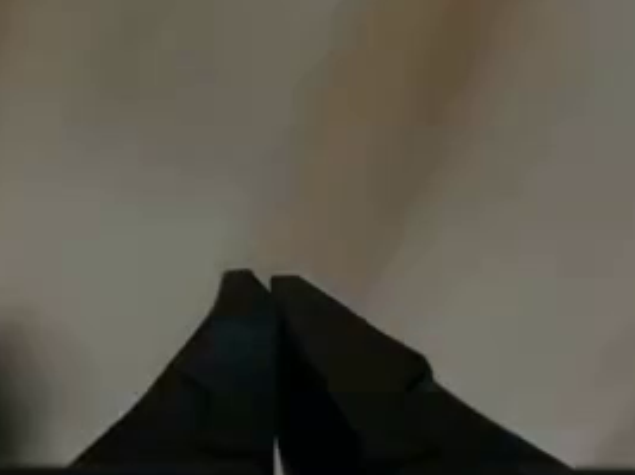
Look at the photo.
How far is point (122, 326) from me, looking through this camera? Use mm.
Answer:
135 mm
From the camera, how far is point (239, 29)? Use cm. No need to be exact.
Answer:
11 cm
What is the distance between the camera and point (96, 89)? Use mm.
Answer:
111 mm
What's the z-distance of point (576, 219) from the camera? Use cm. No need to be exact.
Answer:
14 cm
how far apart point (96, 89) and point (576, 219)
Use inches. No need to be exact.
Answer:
3 in
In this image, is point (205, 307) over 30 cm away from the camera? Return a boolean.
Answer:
false
